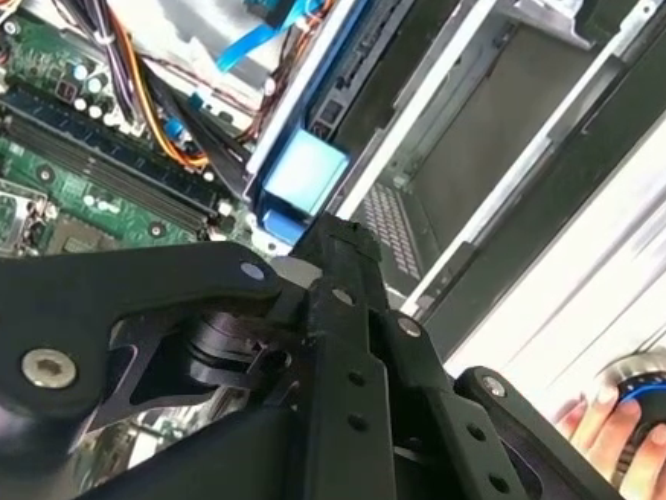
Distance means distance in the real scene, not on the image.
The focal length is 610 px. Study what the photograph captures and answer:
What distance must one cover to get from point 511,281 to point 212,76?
0.17 meters

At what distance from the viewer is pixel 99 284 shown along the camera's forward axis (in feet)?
0.29

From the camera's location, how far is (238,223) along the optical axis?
0.39 metres

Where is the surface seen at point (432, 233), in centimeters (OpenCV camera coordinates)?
(5.0, -0.8, 31.4)

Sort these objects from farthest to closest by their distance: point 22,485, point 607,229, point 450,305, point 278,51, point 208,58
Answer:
1. point 607,229
2. point 278,51
3. point 208,58
4. point 450,305
5. point 22,485

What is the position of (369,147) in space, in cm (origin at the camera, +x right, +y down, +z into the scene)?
(1.3, -3.8, 22.6)

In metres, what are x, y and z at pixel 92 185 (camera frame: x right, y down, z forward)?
(-0.150, -0.040, 0.370)

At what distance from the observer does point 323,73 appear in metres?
0.22

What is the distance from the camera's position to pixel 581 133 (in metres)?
0.20

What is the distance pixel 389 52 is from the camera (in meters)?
0.21

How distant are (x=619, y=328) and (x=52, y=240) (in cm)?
40.3

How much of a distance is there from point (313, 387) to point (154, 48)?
317mm

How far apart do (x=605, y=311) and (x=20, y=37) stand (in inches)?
16.58

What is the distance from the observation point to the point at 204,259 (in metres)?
0.11

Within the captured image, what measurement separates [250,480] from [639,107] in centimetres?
18.1

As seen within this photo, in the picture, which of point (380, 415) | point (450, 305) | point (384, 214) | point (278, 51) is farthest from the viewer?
point (278, 51)

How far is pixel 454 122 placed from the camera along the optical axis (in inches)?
14.38

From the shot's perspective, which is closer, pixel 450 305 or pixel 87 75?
pixel 450 305

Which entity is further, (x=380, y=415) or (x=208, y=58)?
(x=208, y=58)

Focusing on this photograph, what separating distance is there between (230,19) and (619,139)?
0.23 metres

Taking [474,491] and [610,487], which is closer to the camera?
[474,491]

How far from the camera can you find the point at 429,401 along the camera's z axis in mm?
104

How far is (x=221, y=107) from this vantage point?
0.35 m
